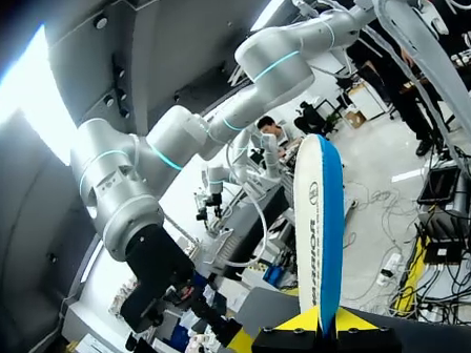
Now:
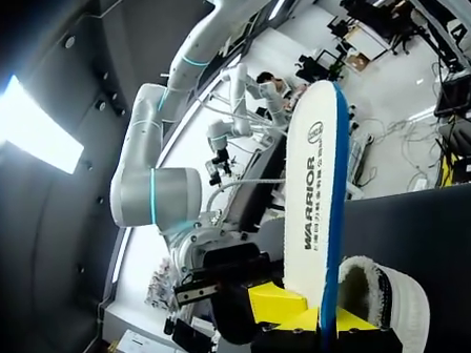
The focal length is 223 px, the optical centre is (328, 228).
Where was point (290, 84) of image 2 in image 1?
[288, 134]
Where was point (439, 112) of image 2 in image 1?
[422, 201]
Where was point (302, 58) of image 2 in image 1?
[303, 104]
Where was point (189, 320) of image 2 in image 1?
[151, 341]
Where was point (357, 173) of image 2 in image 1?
hidden
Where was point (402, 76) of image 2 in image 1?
[393, 141]
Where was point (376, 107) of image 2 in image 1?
[364, 170]
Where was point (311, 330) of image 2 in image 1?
on the gripper
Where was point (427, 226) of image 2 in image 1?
hidden
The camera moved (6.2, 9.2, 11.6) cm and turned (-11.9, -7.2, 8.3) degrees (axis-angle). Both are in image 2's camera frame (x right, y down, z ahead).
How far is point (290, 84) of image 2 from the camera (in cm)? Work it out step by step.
Same point in image 1: (288, 134)
Lens distortion: too large to triangulate
Depth by eye ≈ 223.9 cm
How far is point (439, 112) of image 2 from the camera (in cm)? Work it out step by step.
Same point in image 1: (422, 201)
Lens distortion: too large to triangulate
Depth by eye ≈ 77.2 cm
